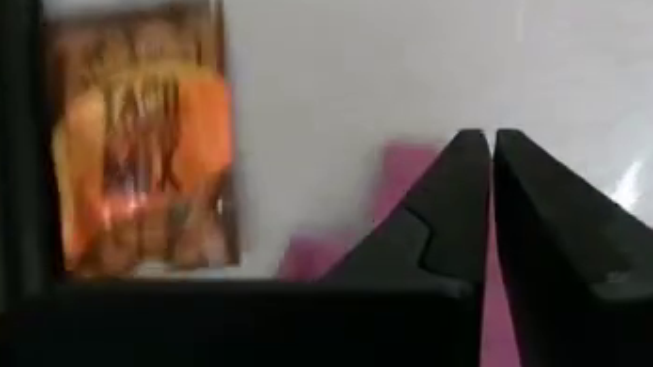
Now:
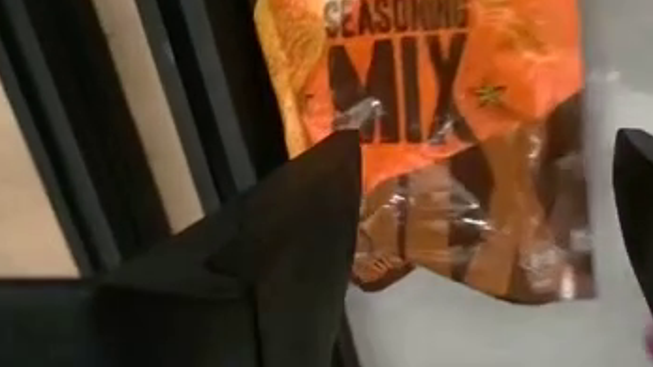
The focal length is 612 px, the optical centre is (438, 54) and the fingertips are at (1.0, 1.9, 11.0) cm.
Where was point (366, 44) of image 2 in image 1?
[125, 146]
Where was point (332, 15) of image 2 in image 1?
[107, 134]
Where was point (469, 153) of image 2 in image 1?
[181, 190]
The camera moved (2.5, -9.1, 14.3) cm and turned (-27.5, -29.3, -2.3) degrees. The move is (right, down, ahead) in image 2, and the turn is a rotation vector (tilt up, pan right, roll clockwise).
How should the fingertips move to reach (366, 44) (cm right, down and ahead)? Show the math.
Same point in image 1: (125, 146)
Lens distortion: small
Corrected for the turn = (125, 146) rotated by (27.5, 29.3, 2.3) degrees = (464, -162)
Parallax in y = -162 - 44 = -206 px
Pixels from centre = -162 - 54 = -216 px
Depth = (focal length * move down - pixels from centre * move ahead) / parallax = (612 * (-9.1) - (-216) * 14.3) / (-206) = (-5569.2 - (-3088.8)) / (-206) = -2480.4 / (-206) = 12.0 cm
Right of the camera = (x - centre x) * depth / focal length = (366 - 438) * 12.0 / 612 = -1.4 cm
Down from the camera = (y - centre y) * depth / focal length = (44 - 54) * 12.0 / 612 = -0.2 cm
Offset = (right, down, depth) - fingertips = (-1.4, -0.2, 12.0) - (1.0, 1.9, 11.0) = (-2.4, -2.1, 1.0) cm
Between the fingers? no
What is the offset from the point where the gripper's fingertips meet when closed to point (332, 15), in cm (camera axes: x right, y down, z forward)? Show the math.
Same point in image 1: (107, 134)
Lens distortion: small
Corrected for the turn = (107, 134) rotated by (27.5, 29.3, 2.3) degrees = (448, -174)
Parallax in y = -174 - 15 = -189 px
Pixels from centre = -174 - 54 = -228 px
Depth = (focal length * move down - pixels from centre * move ahead) / parallax = (612 * (-9.1) - (-228) * 14.3) / (-189) = (-5569.2 - (-3260.4)) / (-189) = -2308.8 / (-189) = 12.2 cm
Right of the camera = (x - centre x) * depth / focal length = (332 - 438) * 12.2 / 612 = -2.1 cm
Down from the camera = (y - centre y) * depth / focal length = (15 - 54) * 12.2 / 612 = -0.8 cm
Offset = (right, down, depth) - fingertips = (-2.1, -0.8, 12.2) - (1.0, 1.9, 11.0) = (-3.1, -2.7, 1.2) cm
Between the fingers? no
